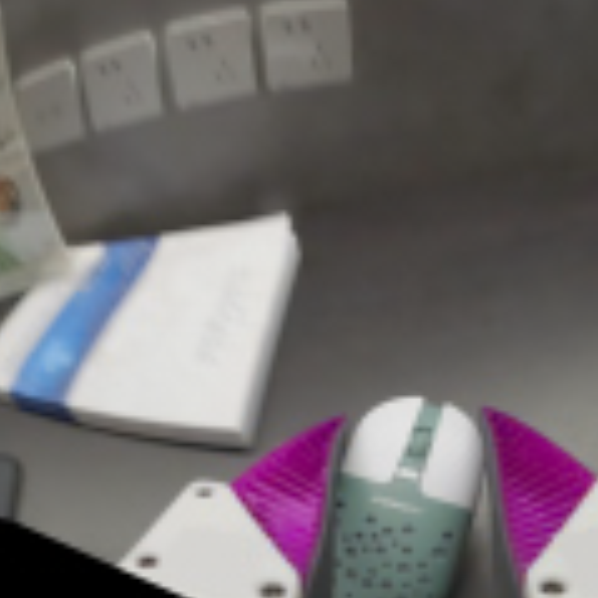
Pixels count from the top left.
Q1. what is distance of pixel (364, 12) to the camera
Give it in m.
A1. Approx. 0.376 meters.

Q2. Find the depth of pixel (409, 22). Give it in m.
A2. Approx. 0.382 meters.

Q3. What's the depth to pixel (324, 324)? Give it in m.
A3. Approx. 0.346 meters.

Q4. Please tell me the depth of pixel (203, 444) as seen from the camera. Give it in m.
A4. Approx. 0.271 meters.

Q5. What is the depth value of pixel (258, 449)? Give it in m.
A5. Approx. 0.262 meters.

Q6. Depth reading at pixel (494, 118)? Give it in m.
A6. Approx. 0.446 meters.

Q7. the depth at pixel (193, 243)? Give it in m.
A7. Approx. 0.420 meters.

